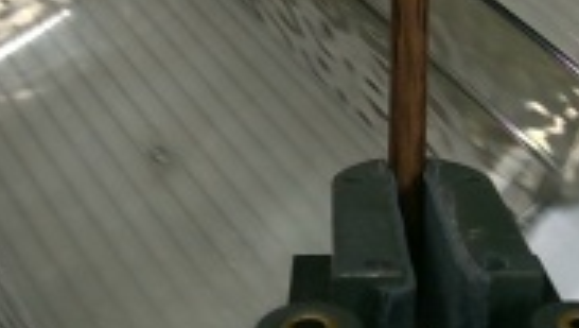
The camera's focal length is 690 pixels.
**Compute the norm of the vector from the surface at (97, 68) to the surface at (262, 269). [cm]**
12.4 centimeters

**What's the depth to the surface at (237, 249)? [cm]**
26.7 centimeters

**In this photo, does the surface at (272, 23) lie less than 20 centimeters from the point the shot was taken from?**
No

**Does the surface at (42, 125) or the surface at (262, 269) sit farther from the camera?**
The surface at (42, 125)

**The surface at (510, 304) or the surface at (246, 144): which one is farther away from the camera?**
The surface at (246, 144)

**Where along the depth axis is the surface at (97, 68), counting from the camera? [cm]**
31.7 centimeters

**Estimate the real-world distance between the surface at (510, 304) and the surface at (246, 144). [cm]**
22.6 centimeters

